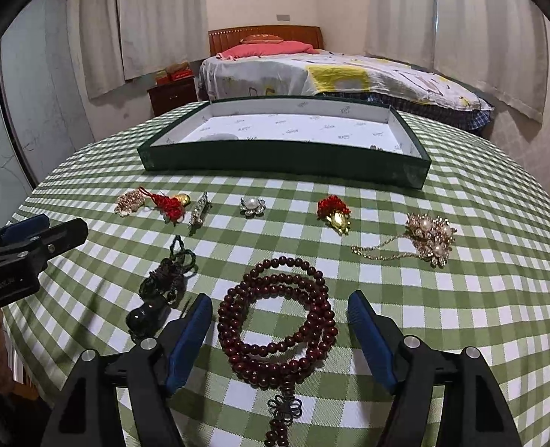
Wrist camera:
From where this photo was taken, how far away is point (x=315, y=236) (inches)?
Approximately 6.4 in.
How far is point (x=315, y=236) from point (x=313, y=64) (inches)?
Approximately 24.6 in.
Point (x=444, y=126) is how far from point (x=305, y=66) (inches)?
Approximately 15.8 in.
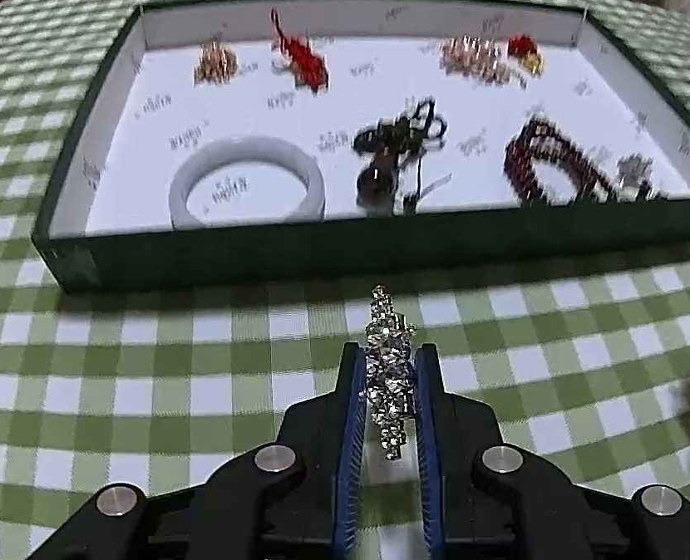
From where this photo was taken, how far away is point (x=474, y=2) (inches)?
Approximately 12.4 in.
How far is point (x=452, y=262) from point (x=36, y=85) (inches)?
Approximately 11.7 in.
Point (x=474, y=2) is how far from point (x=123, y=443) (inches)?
Approximately 13.4 in.
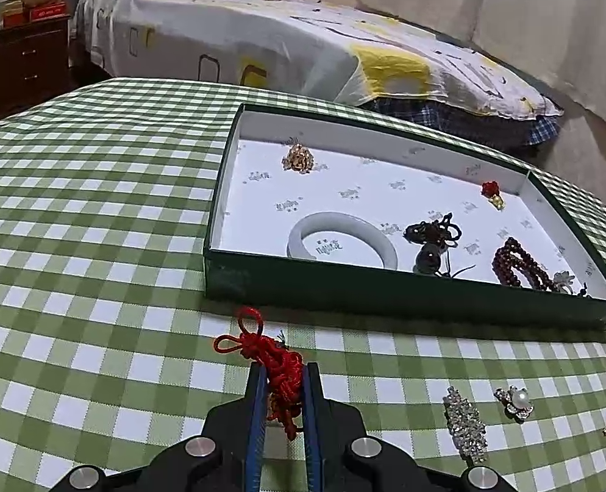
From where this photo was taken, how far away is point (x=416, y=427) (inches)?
Approximately 6.1 in.
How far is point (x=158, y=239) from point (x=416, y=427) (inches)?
Approximately 7.0 in.
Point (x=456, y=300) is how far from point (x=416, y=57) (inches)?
Approximately 24.3 in.
